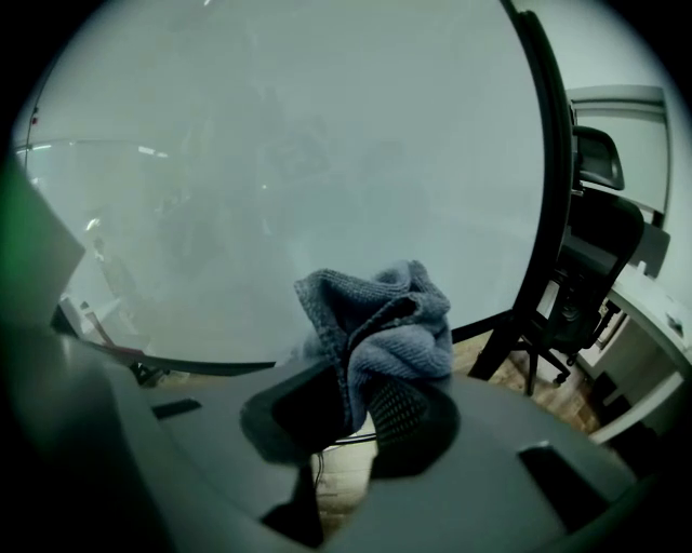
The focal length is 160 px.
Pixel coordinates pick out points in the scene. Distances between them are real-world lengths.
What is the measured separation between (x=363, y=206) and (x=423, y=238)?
158mm

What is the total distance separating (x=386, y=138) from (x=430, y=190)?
0.586 ft

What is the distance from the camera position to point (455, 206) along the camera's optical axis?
0.375 metres

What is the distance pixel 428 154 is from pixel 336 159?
0.826ft

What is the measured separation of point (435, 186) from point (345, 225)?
26.0 centimetres

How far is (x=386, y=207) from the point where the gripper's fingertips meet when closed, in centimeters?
33.6

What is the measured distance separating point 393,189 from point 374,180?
0.048 m

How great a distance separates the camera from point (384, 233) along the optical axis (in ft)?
1.167

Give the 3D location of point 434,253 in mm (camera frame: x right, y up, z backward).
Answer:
(197, 58, -371)

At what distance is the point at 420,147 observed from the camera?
14.02 inches

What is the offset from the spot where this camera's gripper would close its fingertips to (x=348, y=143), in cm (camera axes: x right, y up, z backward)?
(-0.3, 38.1, -22.7)

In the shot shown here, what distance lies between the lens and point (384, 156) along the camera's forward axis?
0.346 meters

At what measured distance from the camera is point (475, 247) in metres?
0.386

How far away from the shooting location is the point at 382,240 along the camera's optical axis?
0.356 meters

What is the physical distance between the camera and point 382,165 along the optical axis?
0.347 metres

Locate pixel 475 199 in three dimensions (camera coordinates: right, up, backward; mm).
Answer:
(356, 227, -384)

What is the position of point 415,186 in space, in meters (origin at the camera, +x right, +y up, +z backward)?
(0.155, 0.225, -0.359)

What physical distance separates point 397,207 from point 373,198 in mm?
60

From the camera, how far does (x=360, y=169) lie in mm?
341

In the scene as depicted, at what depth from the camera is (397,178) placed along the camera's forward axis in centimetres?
35.3
